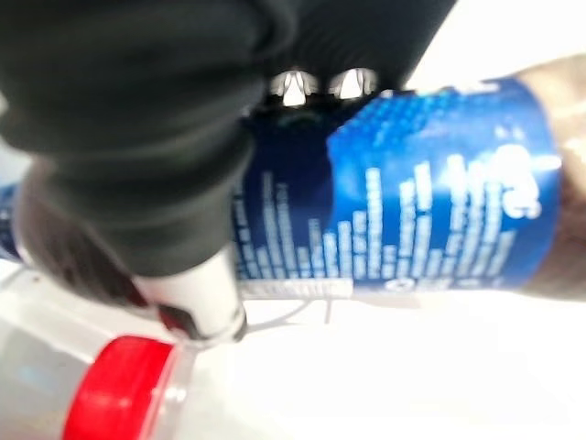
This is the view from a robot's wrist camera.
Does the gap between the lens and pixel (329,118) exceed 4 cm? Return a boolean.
true
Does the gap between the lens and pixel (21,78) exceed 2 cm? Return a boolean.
true
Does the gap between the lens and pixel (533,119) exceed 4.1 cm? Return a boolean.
true
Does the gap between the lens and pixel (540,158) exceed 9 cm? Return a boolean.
false
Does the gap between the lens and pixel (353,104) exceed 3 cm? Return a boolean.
true
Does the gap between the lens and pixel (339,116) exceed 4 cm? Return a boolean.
true
